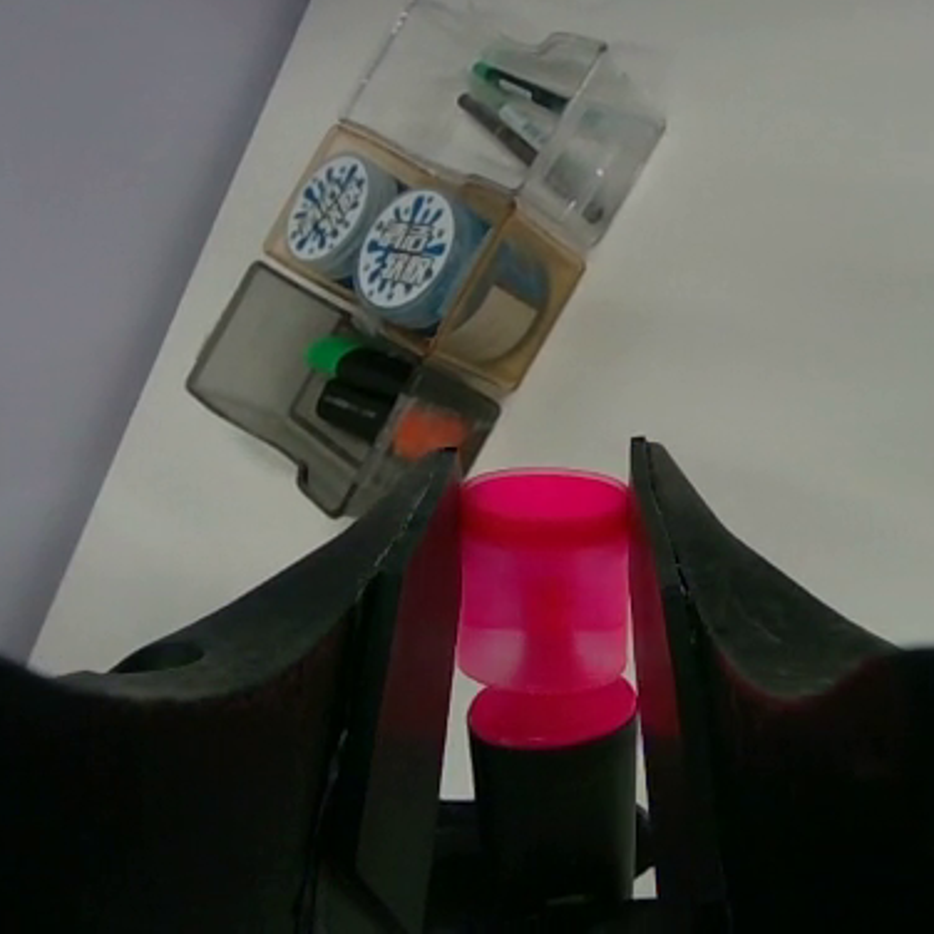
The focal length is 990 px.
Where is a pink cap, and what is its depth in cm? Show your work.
Pixel: (545, 599)
Opposite edges: (542, 692), (547, 471)
Apparent size = √((547 - 542)² + (692 - 471)²) = 221 px
Actual size ≈ 3.4 cm
Distance from the camera = focal length · actual size / apparent size = 990 · 3.4 / 221 = 15.2 cm
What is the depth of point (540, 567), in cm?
14.0
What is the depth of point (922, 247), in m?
0.38
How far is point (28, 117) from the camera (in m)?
0.61
